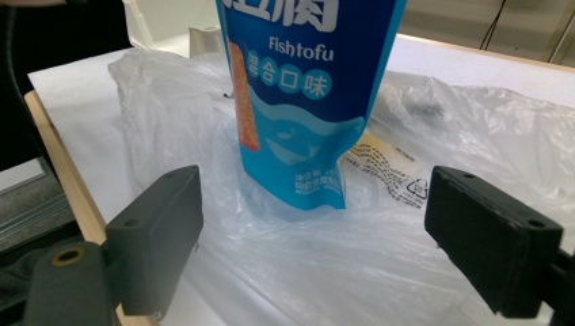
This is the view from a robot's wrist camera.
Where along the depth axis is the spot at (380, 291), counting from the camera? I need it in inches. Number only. 6.5
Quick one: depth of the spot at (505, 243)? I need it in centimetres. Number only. 6.8
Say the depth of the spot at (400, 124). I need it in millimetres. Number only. 283
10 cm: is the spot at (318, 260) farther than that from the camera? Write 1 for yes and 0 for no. 1
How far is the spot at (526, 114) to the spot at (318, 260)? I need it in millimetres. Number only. 254
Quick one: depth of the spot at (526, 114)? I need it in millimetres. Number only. 280
